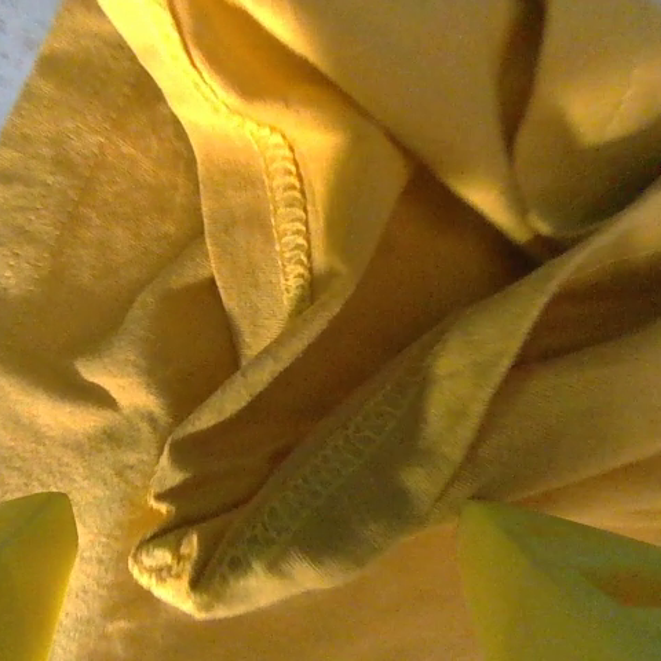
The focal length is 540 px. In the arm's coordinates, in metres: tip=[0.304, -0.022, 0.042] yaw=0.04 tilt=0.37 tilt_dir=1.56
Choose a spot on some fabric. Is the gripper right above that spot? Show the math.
Fabric: pixel (307, 274)
Where the gripper would land: (264, 526)
Gap right in the image ≈ 0.009 m
Gap up in the image ≈ 0.044 m
Image right, in the arm's axes = (cos(yaw), sin(yaw)) = (cos(0.04), sin(0.04)) = (0.999, 0.040)
Image up, in the arm's axes = (-sin(yaw), cos(yaw)) = (-0.040, 0.999)
Move = gap right × image right + gap up × image up = 0.009 × (0.999, 0.040) + 0.044 × (-0.040, 0.999) = (0.007, 0.044) m
New position = tip + move = (0.304, -0.022) + (0.007, 0.044) = (0.311, 0.022) m
Length of the move = √(0.007² + 0.044²) = 0.045 m
Lined up (within 0.02 m)? 0.045 ≥ 0.02, so no
